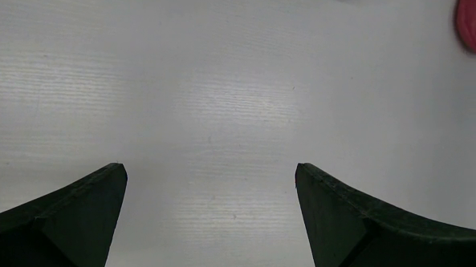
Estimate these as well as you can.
How far left or right should I steer the arm to line up with the flip-flop @ (463, 26)?
A) left 31.9 cm
B) right 31.9 cm

B) right 31.9 cm

Quick check: fingertips to the flip-flop @ (463, 26), along the approach axis, how far?
A) 17.9 cm
B) 11.5 cm
C) 27.9 cm
D) 43.6 cm

C) 27.9 cm

